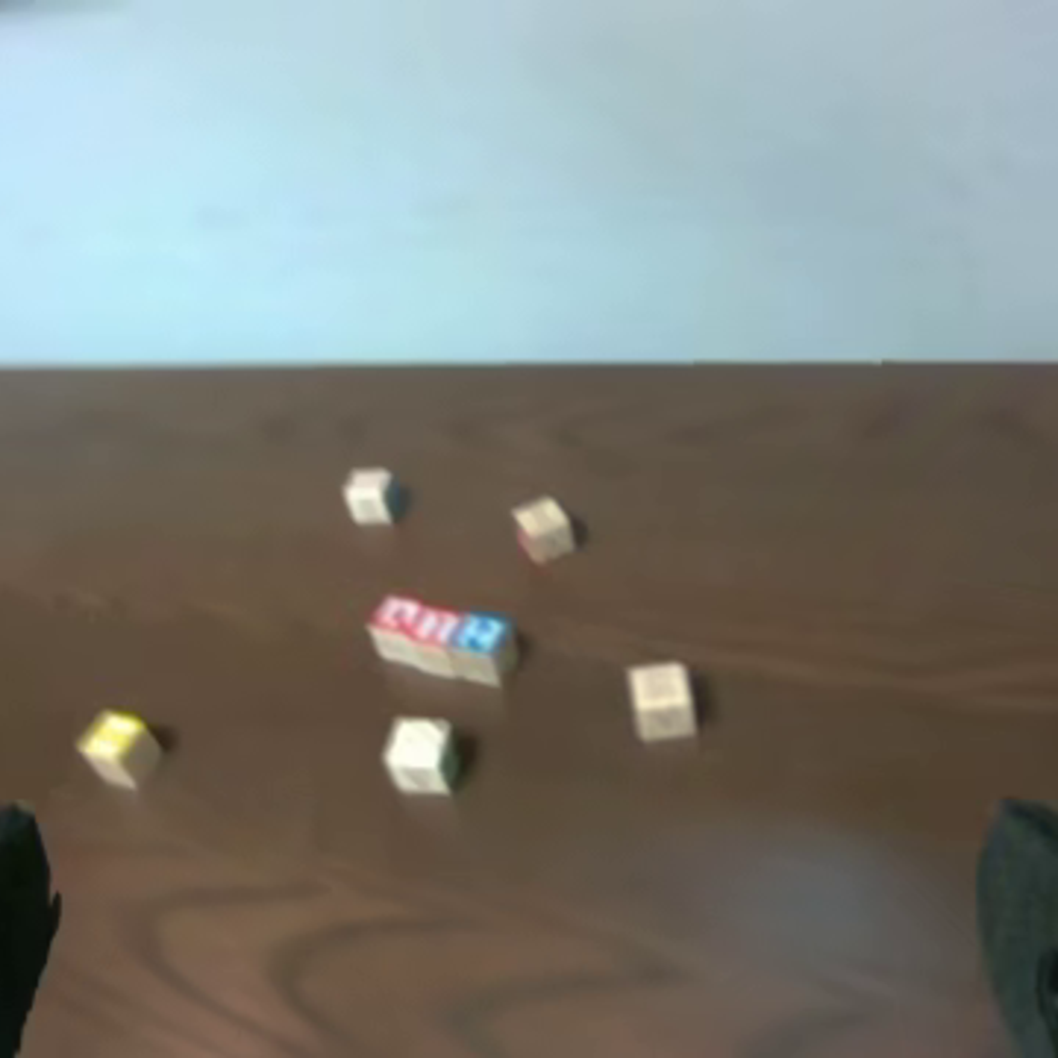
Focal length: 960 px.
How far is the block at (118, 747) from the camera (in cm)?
60.5
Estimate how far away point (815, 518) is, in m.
0.65
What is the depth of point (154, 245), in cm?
100.3
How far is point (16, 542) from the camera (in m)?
0.84
